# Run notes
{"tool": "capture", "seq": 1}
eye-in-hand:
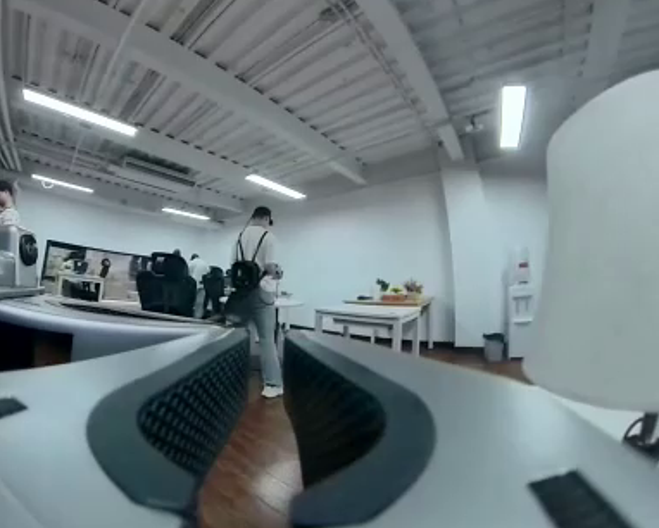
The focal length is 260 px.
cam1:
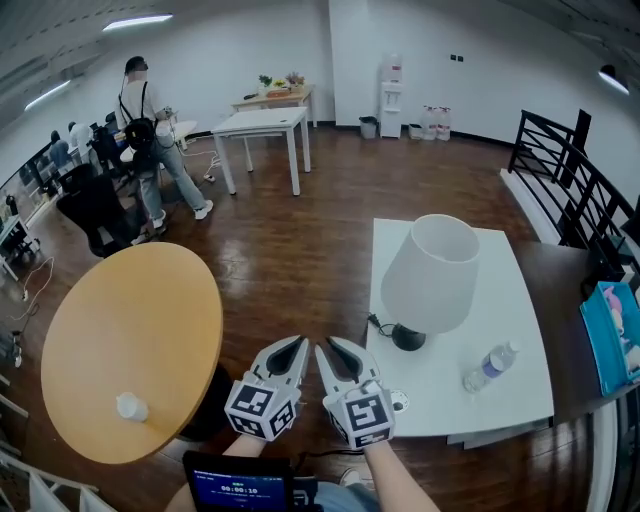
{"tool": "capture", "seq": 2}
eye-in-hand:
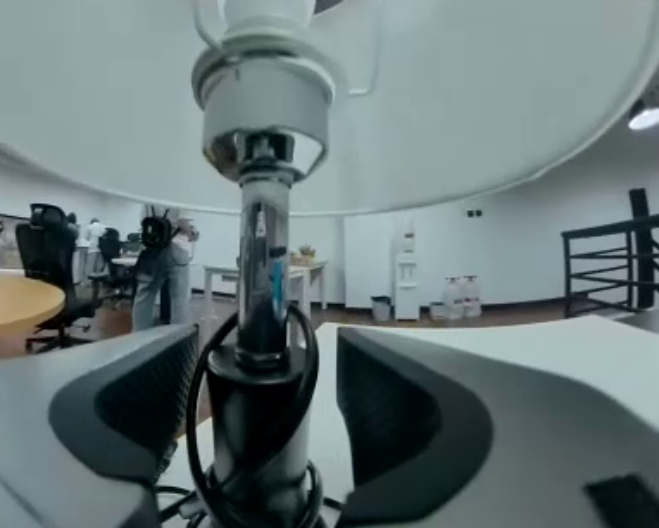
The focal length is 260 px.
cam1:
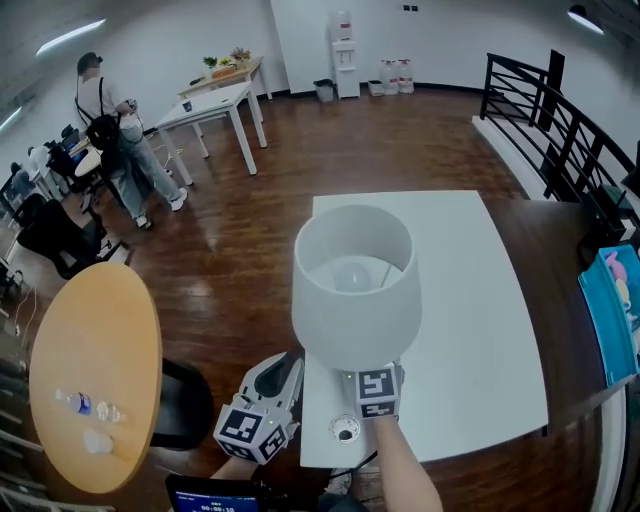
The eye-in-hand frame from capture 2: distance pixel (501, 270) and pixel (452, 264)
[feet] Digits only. 2.0
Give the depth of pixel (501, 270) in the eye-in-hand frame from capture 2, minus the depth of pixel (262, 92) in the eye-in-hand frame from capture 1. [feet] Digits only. 3.3
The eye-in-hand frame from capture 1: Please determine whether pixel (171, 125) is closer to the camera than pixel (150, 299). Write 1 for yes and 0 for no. 0
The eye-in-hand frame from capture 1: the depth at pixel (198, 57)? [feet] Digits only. 4.9
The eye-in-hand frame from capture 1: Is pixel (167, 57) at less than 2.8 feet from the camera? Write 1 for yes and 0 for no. 0
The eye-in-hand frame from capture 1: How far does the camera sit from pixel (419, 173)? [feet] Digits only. 11.6
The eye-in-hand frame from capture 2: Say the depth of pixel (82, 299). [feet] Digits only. 4.0
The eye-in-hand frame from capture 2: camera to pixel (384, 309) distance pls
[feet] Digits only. 10.0
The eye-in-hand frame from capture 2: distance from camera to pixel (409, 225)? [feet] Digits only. 10.6
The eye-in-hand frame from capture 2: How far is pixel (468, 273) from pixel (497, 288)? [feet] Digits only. 1.4
